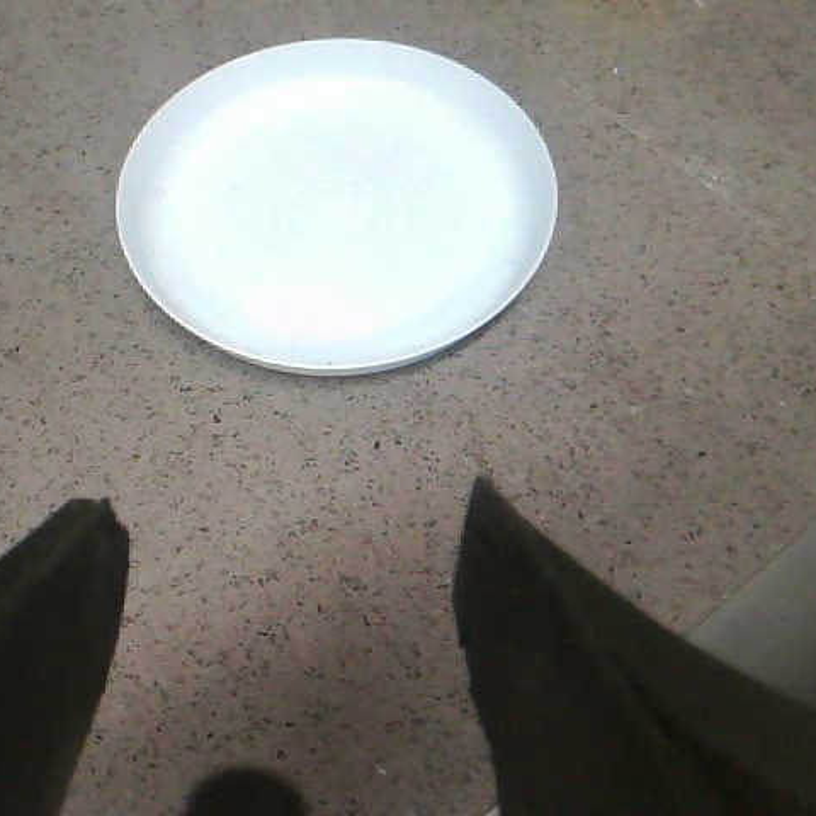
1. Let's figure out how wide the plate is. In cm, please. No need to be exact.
18 cm
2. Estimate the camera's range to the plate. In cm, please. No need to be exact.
37 cm
